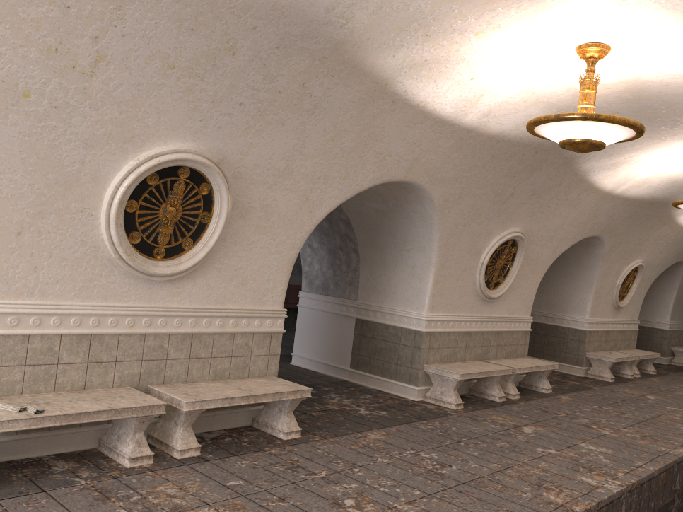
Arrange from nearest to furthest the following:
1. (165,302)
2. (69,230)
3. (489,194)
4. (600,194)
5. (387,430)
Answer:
(69,230) < (165,302) < (387,430) < (489,194) < (600,194)

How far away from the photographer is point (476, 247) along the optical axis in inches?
365

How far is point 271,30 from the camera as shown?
190 inches

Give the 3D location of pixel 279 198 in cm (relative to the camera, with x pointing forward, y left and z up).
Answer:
(631, 62, 58)

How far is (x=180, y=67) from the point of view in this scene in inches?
188

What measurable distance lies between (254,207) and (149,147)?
132 cm

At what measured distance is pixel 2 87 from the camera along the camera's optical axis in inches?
165

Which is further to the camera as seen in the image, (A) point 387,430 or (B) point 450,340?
(B) point 450,340

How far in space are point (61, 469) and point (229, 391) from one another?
1545 millimetres

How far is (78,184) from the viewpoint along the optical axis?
4903 mm

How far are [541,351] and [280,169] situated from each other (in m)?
9.70

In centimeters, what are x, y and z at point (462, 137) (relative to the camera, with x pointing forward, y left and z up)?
(722, -139, 137)

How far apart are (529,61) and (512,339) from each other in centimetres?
593

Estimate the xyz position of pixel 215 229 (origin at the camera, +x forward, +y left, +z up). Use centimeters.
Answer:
(586, 118, 25)

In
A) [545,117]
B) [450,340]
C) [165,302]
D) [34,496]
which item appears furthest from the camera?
[450,340]

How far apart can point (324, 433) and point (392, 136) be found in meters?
3.21

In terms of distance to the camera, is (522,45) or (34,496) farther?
(522,45)

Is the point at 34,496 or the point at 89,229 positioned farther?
the point at 89,229

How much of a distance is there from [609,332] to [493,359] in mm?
5256

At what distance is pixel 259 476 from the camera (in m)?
5.12

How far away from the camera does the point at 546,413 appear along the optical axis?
9.01 meters

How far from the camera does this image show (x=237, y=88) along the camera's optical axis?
519 centimetres

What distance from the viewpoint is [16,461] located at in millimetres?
4842
